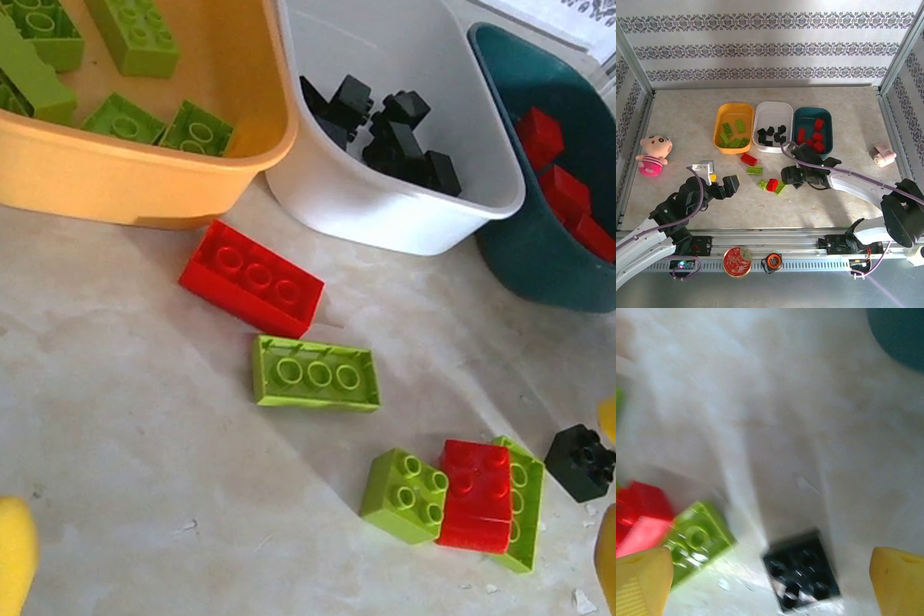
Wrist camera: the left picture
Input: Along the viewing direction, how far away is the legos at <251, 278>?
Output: Somewhere near 26.9 centimeters.
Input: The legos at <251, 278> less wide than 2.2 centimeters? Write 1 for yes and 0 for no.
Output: 0
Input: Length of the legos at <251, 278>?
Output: I'd say 6.4 centimeters.
